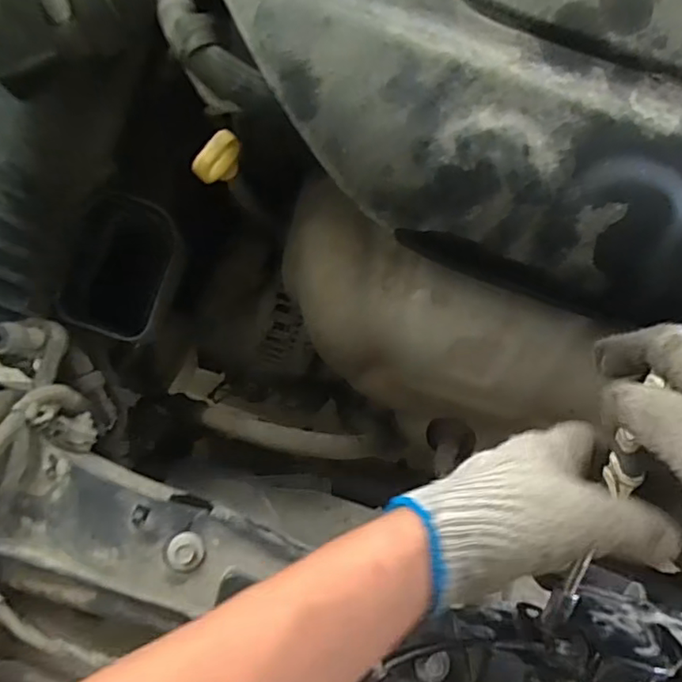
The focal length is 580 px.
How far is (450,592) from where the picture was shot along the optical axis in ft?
0.86

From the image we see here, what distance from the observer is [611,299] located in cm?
36.6

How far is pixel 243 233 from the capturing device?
21.40 inches

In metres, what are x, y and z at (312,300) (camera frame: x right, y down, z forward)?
(-0.023, -0.033, 0.468)

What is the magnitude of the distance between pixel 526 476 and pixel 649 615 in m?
0.16

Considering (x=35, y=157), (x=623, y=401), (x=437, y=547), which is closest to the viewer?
(x=437, y=547)

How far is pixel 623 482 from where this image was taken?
1.033 feet

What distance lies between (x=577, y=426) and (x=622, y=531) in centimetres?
7.8

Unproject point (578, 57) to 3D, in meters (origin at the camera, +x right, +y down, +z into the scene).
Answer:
(0.133, -0.159, 0.325)

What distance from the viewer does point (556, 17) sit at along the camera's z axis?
32.0 centimetres

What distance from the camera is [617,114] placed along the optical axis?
320mm

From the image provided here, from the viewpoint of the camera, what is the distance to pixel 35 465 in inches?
13.49

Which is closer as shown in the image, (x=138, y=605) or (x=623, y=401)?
(x=623, y=401)

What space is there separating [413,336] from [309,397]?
0.38 meters

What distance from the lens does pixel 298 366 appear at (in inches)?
24.20

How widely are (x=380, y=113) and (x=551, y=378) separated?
0.790 feet

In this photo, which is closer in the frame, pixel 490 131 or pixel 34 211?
pixel 490 131

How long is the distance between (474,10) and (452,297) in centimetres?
19.2

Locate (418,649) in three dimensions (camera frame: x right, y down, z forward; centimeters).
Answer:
(4.3, 17.1, 32.1)

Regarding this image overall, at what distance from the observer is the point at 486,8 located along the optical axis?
32.4 cm

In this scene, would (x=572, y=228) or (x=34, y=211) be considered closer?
(x=572, y=228)

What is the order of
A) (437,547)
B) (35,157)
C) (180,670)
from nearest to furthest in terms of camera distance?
(180,670), (437,547), (35,157)

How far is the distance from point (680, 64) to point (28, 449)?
0.43 m
